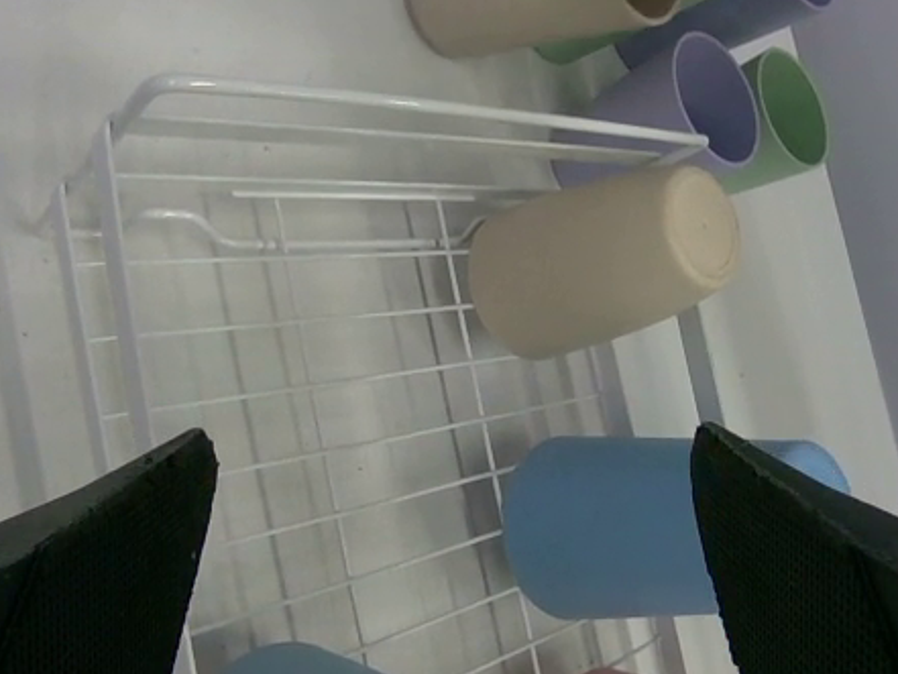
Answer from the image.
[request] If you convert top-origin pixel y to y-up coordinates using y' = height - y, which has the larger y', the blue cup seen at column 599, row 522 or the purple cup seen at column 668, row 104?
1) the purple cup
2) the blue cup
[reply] 1) the purple cup
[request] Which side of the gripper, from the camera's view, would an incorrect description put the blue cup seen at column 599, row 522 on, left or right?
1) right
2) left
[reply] 2) left
